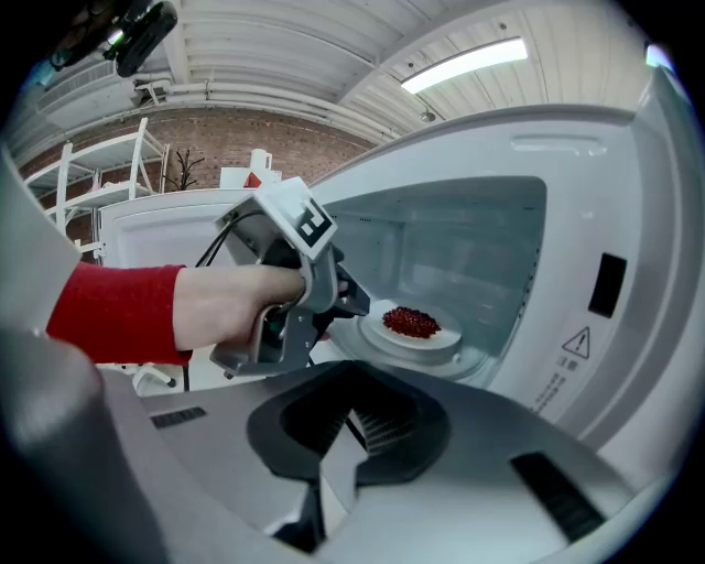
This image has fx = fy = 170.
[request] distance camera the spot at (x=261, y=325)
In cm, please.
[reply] 11.2 centimetres
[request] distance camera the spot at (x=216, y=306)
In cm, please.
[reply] 9.6 centimetres
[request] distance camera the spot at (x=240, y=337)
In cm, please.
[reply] 10.8 centimetres
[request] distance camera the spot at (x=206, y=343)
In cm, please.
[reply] 9.5 centimetres
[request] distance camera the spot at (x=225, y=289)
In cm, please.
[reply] 10.2 centimetres
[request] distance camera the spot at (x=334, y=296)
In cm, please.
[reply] 14.0 centimetres
